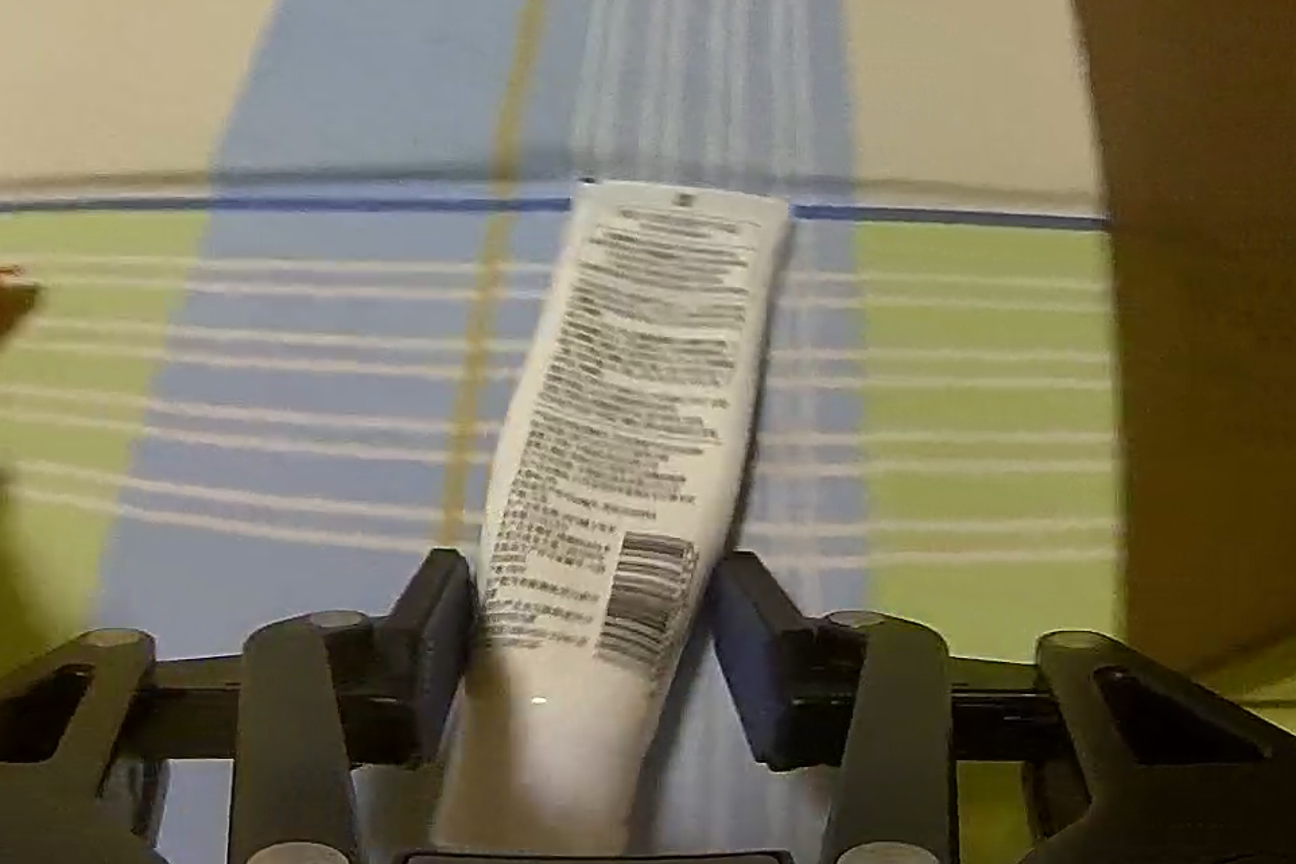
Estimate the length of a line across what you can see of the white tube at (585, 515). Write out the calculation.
Real span ≈ 3.8 cm
Edges: (485, 497), (732, 543)
Span in pixels = √((732 - 485)² + (543 - 497)²) = 251 px
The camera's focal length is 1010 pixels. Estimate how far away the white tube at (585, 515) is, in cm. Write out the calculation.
Distance = focal length · real span / span in pixels = 1010 · 3.8 / 251 = 15.3 cm
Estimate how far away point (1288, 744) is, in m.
0.06
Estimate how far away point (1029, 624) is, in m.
0.16
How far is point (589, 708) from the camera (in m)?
0.13
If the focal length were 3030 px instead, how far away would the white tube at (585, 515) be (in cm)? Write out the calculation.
Distance = focal length · real span / span in pixels = 3030 · 3.8 / 251 = 45.9 cm
